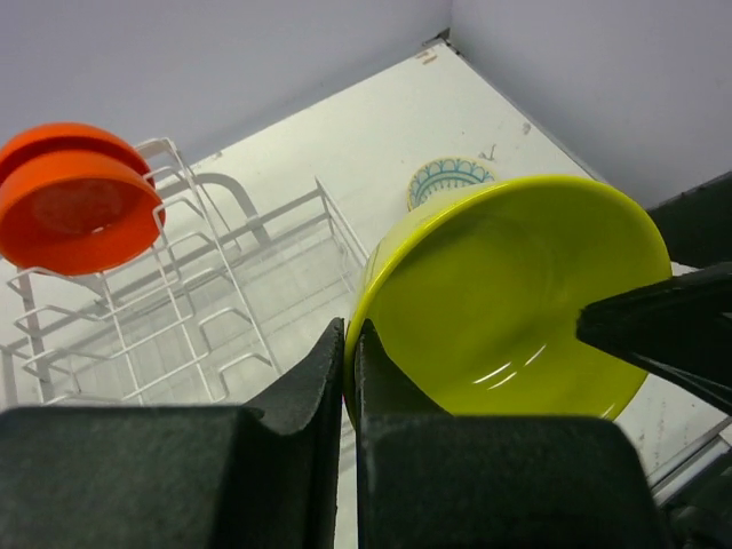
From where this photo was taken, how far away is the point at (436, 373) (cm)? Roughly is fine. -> Roughly 19 centimetres.
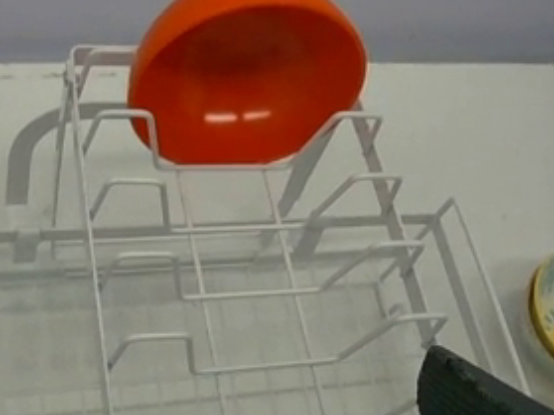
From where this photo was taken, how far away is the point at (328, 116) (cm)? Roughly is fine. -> Roughly 40 centimetres.
